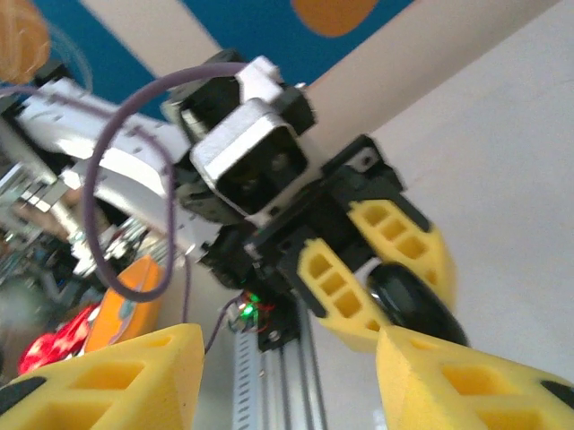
Measured from the camera, the spot at pixel 387,279 is 5.3 in away.
Between the spot at pixel 458,154 and the spot at pixel 367,23, the one that comes first in depth is the spot at pixel 458,154.
The camera is separated from the spot at pixel 288,323 by 19.0 in.
